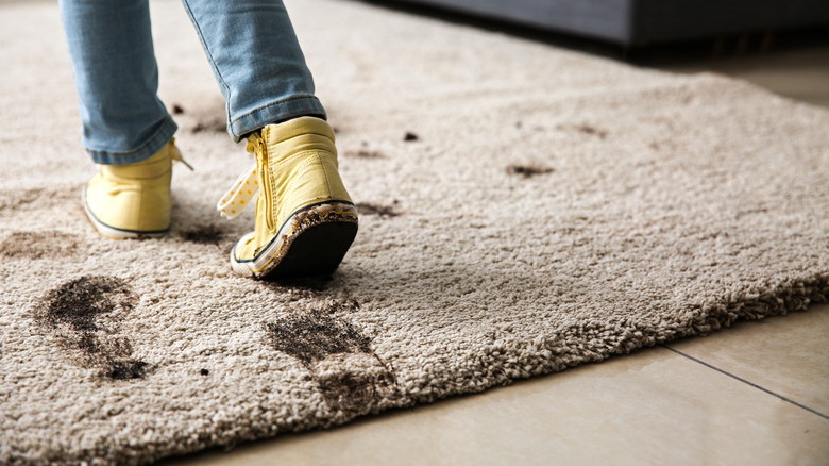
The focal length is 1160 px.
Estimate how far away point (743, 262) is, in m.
1.102
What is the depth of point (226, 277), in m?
1.057
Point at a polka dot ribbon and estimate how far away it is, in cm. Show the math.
Position in the image: (239, 194)
Edges: (223, 216), (255, 164)
Apparent size = √((255 − 223)² + (216 − 164)²) = 61 px
True size ≈ 5.6 cm
Depth = focal length × true size ÷ apparent size = 1160 × 5.6 ÷ 61 = 106.5 cm
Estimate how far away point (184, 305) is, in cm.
100.2
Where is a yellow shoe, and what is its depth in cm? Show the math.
Position in the image: (291, 202)
Edges: (285, 277), (298, 119)
Apparent size = √((298 − 285)² + (277 − 119)²) = 159 px
True size ≈ 13.5 cm
Depth = focal length × true size ÷ apparent size = 1160 × 13.5 ÷ 159 = 98.5 cm
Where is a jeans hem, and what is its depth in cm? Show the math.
Position in the image: (275, 115)
Edges: (229, 129), (320, 102)
Apparent size = √((320 − 229)² + (129 − 102)²) = 95 px
True size ≈ 8.1 cm
Depth = focal length × true size ÷ apparent size = 1160 × 8.1 ÷ 95 = 98.9 cm
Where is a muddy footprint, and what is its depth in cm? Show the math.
Position in the image: (335, 359)
Edges: (285, 317), (383, 397)
Apparent size = √((383 − 285)² + (397 − 317)²) = 127 px
True size ≈ 10.1 cm
Depth = focal length × true size ÷ apparent size = 1160 × 10.1 ÷ 127 = 92.3 cm
